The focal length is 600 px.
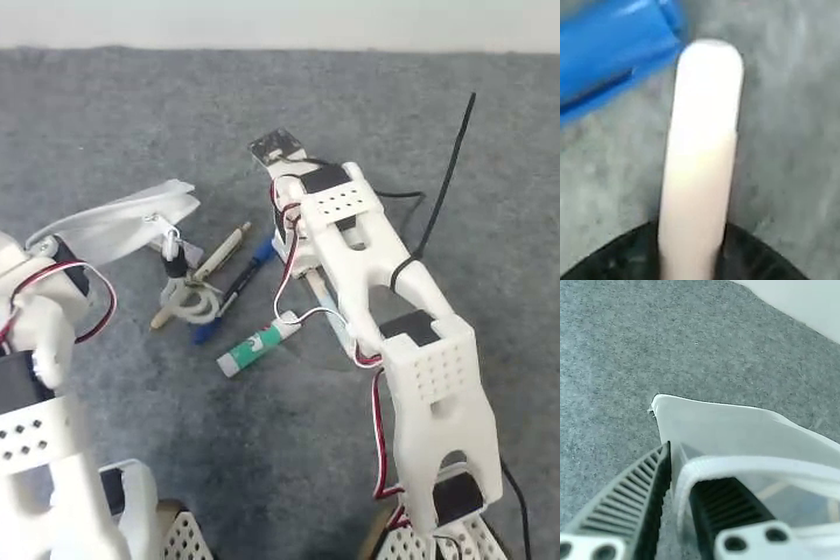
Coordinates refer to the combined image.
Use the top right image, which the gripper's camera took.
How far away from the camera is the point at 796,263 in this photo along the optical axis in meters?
0.122

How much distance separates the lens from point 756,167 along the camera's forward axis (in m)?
0.116

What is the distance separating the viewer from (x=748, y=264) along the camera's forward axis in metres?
0.110

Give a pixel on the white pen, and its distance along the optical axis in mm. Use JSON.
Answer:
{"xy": [698, 136], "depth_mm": 103}

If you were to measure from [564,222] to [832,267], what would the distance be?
55 millimetres

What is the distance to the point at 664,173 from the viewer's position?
0.372 feet

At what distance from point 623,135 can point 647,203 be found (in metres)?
0.015

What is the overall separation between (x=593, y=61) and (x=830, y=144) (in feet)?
0.152

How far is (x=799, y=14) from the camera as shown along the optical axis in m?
0.107

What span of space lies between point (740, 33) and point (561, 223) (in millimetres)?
51

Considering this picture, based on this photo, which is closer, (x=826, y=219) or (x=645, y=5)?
(x=645, y=5)

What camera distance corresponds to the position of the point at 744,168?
11.6 cm

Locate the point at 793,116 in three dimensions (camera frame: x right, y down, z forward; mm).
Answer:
(18, -4, 112)

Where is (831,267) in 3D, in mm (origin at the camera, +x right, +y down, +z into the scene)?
(27, 26, 122)

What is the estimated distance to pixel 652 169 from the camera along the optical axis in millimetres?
117

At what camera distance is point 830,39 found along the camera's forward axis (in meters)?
0.108
